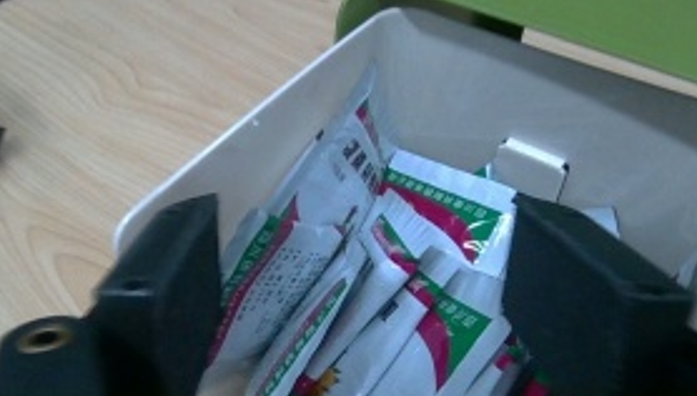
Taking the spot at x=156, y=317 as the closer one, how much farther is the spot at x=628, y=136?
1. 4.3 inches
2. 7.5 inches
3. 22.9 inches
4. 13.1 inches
1. 4.3 inches
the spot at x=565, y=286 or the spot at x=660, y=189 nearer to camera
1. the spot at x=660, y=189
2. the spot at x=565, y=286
2. the spot at x=565, y=286
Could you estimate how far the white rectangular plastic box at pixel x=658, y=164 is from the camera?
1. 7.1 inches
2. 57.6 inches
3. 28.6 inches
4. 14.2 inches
1. 7.1 inches
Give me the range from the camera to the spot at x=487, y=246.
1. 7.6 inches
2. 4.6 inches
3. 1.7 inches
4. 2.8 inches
1. 7.6 inches
